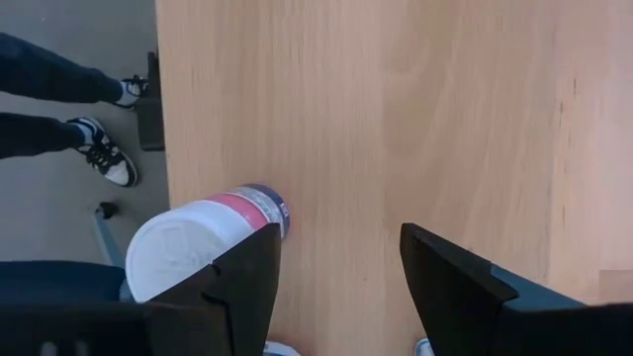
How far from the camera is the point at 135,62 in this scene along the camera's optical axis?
3.815 ft

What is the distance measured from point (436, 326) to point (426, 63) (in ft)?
0.391

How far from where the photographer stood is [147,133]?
0.274 meters

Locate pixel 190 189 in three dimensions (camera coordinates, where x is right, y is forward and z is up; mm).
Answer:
(-67, 172, -5)

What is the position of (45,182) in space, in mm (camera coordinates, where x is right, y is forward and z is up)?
(-1024, 1206, -6)

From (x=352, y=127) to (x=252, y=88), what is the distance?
55 millimetres

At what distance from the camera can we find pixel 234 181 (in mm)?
169

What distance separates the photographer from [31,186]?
1213 millimetres

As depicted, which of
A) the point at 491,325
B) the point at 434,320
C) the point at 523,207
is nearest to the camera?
the point at 491,325

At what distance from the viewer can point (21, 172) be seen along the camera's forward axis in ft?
3.983

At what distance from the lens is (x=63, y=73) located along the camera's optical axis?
826mm

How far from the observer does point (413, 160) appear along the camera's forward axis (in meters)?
0.157

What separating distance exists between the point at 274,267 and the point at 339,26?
0.121m

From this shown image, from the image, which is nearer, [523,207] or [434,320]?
[434,320]

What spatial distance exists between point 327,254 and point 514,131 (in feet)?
0.357

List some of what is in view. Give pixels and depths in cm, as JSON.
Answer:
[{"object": "white-capped bottle", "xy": [203, 248], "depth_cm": 9.1}]

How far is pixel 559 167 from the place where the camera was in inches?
11.36

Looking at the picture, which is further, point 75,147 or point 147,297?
point 75,147
